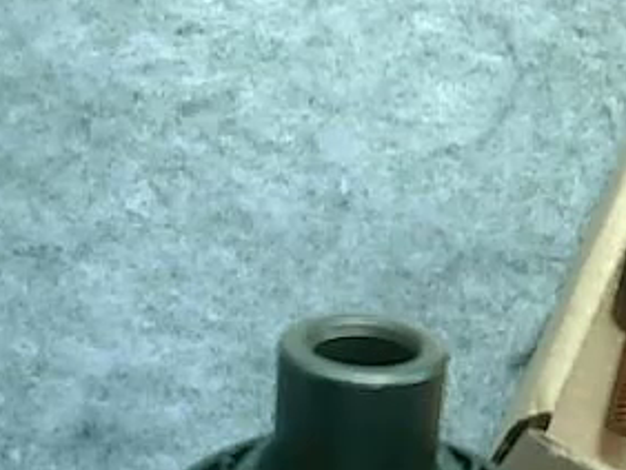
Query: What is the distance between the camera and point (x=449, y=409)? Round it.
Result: 0.20 m
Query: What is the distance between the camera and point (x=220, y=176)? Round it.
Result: 0.22 m
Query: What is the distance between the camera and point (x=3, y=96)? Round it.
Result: 0.23 m
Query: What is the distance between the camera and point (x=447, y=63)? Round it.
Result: 0.24 m
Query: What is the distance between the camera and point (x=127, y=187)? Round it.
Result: 0.22 m
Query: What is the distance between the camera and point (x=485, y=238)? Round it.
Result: 0.22 m
